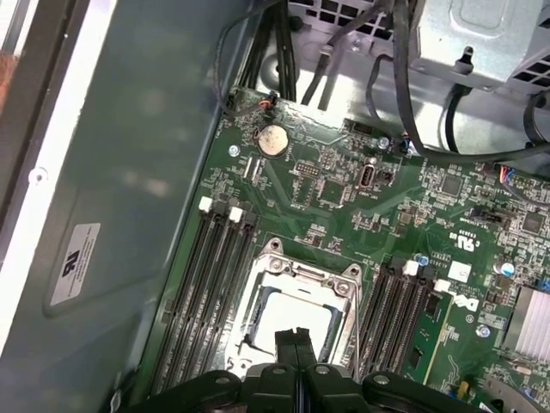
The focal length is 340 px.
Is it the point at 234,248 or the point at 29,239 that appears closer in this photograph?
the point at 29,239

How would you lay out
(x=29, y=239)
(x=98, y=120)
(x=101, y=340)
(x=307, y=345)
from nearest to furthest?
(x=29, y=239), (x=98, y=120), (x=307, y=345), (x=101, y=340)

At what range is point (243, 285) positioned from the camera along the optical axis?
229mm

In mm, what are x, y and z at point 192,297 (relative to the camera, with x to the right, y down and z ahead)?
(-54, 58, 229)

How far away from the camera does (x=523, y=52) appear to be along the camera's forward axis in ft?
0.48

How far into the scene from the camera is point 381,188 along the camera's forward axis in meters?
0.23

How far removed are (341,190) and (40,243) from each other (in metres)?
0.18

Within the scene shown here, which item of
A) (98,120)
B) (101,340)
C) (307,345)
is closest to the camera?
(98,120)

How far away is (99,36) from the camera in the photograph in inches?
3.33

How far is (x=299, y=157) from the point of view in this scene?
232mm

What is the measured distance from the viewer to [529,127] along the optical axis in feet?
0.70

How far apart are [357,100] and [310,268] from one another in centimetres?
12.4

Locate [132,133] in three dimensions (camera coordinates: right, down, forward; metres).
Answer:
(-0.054, -0.029, 0.131)

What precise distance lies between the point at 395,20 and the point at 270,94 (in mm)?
84

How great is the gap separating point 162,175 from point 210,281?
0.09 metres

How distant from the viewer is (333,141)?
0.758 ft

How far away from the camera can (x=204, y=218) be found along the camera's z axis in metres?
0.23

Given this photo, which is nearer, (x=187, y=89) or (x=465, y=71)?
(x=465, y=71)

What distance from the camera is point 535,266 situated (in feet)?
0.73

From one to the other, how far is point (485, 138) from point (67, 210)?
10.13 inches

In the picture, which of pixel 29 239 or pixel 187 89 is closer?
pixel 29 239

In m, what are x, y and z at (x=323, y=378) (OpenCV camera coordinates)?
(0.016, 0.053, 0.106)

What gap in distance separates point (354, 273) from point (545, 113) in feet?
0.58
